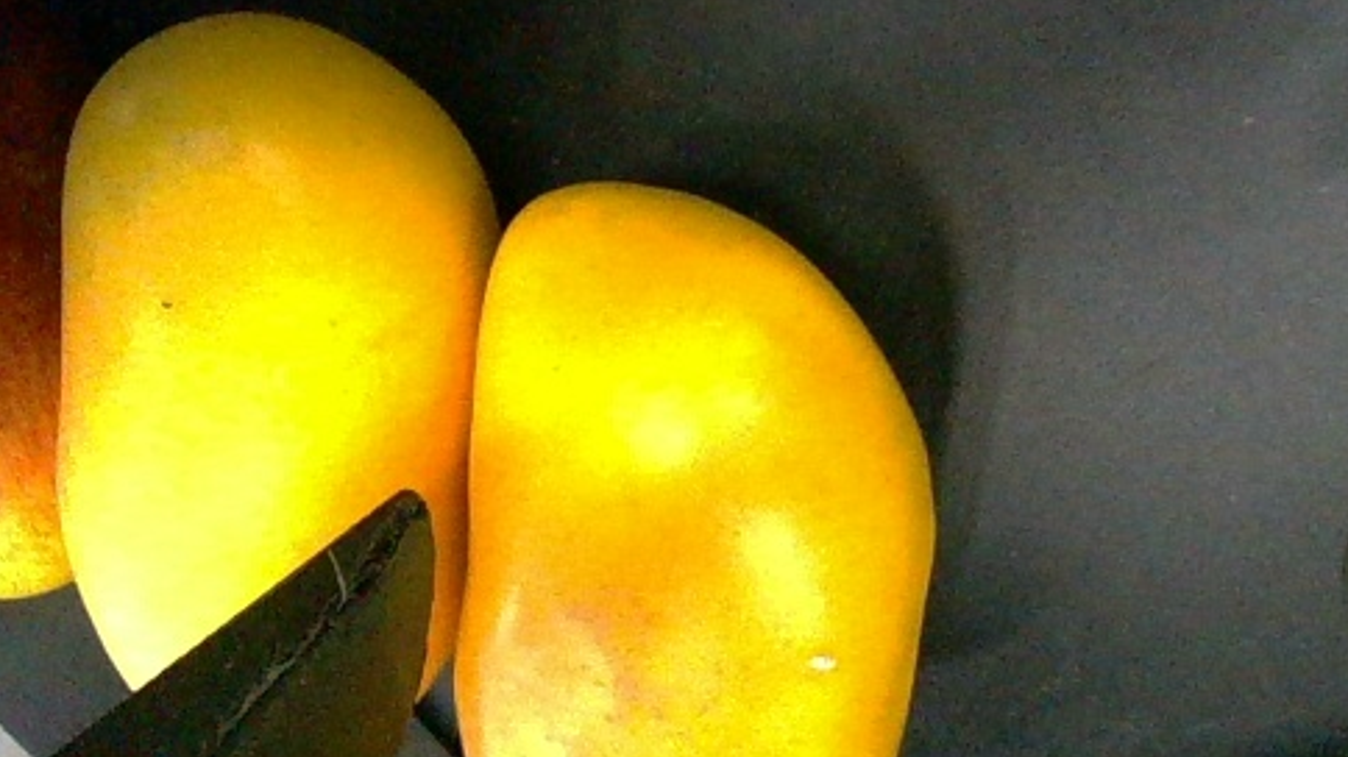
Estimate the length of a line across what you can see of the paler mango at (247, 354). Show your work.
Actual size ≈ 4.7 cm
Edges: (63, 343), (472, 368)
Size in pixels = sqrt((472 - 63)^2 + (368 - 343)^2) = 410 px
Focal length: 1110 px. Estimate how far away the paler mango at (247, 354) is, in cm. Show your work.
Depth = focal length * actual size / size in pixels = 1110 * 4.7 / 410 = 12.7 cm
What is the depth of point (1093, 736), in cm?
18.3
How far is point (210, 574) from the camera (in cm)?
13.2
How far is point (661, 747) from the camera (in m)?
0.131
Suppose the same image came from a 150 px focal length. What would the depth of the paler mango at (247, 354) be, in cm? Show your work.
Depth = focal length * actual size / size in pixels = 150 * 4.7 / 410 = 1.7 cm
